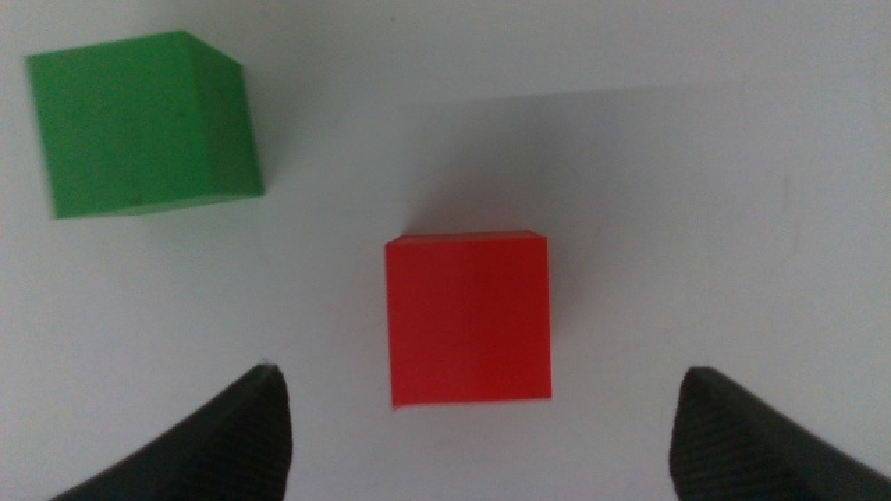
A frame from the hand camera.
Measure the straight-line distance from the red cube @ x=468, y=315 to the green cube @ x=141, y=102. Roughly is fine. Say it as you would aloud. Twelve centimetres.
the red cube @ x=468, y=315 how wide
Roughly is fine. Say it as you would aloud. Five centimetres.
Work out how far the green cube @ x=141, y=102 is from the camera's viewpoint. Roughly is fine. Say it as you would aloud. Nineteen centimetres.
